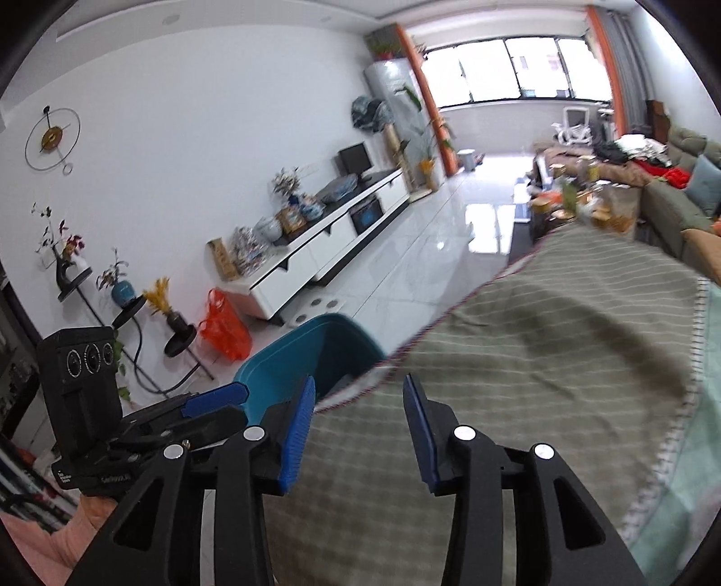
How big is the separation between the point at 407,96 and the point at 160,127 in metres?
2.537

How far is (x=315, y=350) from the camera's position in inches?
16.47

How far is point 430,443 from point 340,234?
1955 mm

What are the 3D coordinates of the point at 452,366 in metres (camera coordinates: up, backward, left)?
(-0.038, -0.180, -0.066)

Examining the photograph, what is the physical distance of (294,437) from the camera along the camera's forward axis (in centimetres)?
8.0

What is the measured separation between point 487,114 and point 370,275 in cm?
360.0

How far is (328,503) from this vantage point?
0.135 meters

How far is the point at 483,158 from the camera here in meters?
3.388

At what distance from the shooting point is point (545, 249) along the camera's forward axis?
0.253 metres

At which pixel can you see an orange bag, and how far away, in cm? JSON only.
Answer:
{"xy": [225, 326], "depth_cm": 145.0}

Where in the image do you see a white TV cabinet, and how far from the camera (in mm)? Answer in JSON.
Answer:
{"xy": [325, 252], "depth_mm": 1845}

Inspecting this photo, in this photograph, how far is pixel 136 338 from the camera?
1099 mm

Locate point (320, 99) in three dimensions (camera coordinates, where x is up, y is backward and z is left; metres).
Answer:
(1.938, -1.991, 0.332)

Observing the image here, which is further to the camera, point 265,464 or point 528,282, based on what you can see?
point 528,282

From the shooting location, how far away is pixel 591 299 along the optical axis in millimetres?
167

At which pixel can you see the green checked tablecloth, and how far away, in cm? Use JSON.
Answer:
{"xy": [563, 360], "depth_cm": 15.4}

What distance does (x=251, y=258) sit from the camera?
5.230 feet

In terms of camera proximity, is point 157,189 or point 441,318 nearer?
point 441,318

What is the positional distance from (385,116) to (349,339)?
2915mm
